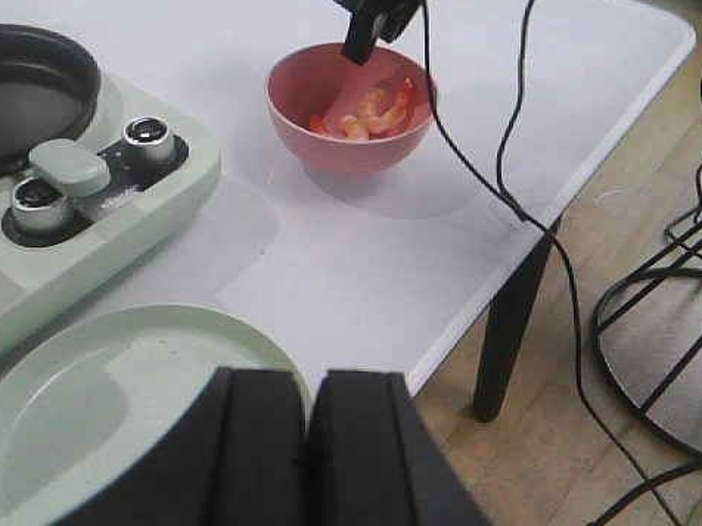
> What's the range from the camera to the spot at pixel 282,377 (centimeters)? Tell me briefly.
The spot at pixel 282,377 sits 11.1 cm from the camera.
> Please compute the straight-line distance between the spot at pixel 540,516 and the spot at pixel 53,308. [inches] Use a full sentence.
Measured in 3D, the distance from the spot at pixel 540,516 to the spot at pixel 53,308 is 40.2 in.
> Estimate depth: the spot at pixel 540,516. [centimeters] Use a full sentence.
From the lens, the spot at pixel 540,516 is about 122.6 cm away.
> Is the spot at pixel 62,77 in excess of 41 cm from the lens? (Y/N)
Y
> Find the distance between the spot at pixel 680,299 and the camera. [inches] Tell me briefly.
The depth of the spot at pixel 680,299 is 62.4 in.
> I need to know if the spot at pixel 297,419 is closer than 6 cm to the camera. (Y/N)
N
